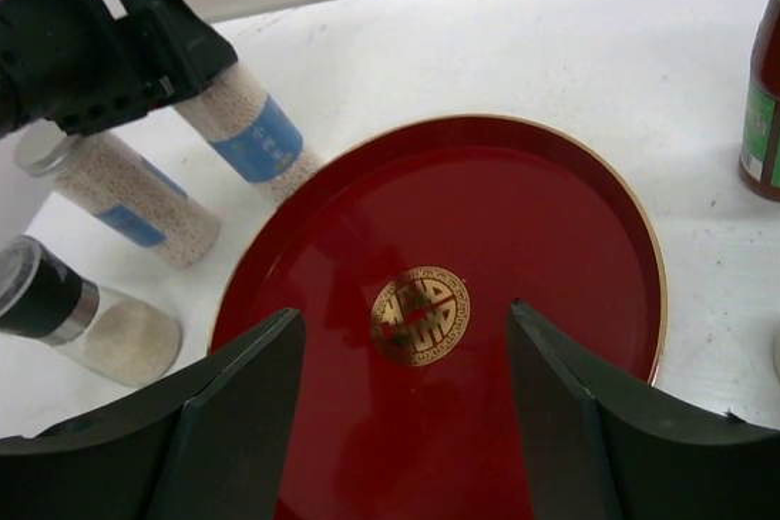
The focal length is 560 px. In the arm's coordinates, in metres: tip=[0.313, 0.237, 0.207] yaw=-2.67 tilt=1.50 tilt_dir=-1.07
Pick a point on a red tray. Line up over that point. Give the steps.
Red tray: pixel (406, 248)
Going straight down, the gripper lands at: (551, 476)
Gap right in the picture ≈ -0.079 m
Gap up in the picture ≈ 0.162 m
Picture right, in the arm's axes = (cos(yaw), sin(yaw)) = (cos(-2.67), sin(-2.67)) = (-0.891, -0.454)
Picture up, in the arm's axes = (-sin(yaw), cos(yaw)) = (0.454, -0.891)
Move = gap right × picture right + gap up × picture up = -0.079 × (-0.891, -0.454) + 0.162 × (0.454, -0.891) = (0.144, -0.108) m
Goal = tip + move = (0.313, 0.237) + (0.144, -0.108) = (0.457, 0.129) m
Distance to move = √(0.144² + (-0.108)²) = 0.180 m
Lined up already (within 0.02 m)? 0.180 ≥ 0.02, so no
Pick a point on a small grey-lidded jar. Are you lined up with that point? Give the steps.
Small grey-lidded jar: pixel (96, 170)
Going straight down, the gripper lands at: (551, 476)
Gap right in the picture ≈ -0.268 m
Gap up in the picture ≈ 0.205 m
Picture right, in the arm's axes = (cos(yaw), sin(yaw)) = (cos(-2.67), sin(-2.67)) = (-0.891, -0.454)
Picture up, in the arm's axes = (-sin(yaw), cos(yaw)) = (0.454, -0.891)
Move = gap right × picture right + gap up × picture up = -0.268 × (-0.891, -0.454) + 0.205 × (0.454, -0.891) = (0.332, -0.061) m
Goal = tip + move = (0.313, 0.237) + (0.332, -0.061) = (0.645, 0.176) m
Distance to move = √(0.332² + (-0.061)²) = 0.338 m
Lined up (within 0.02 m)? 0.338 ≥ 0.02, so no
